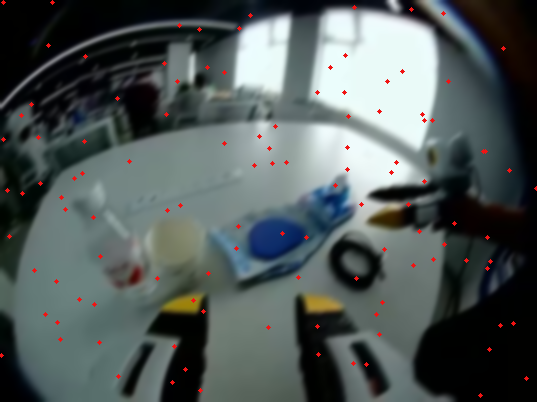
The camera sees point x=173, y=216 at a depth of 35.6 centimeters.
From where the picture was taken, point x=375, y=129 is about 158.3 centimeters away.
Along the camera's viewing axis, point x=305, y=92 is 218.9 centimeters out.
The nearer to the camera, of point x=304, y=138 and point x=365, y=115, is point x=304, y=138.
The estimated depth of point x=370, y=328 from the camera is 20.2 centimeters.
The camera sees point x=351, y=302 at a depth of 24.0 centimeters.
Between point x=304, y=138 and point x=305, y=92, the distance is 210.2 centimeters.
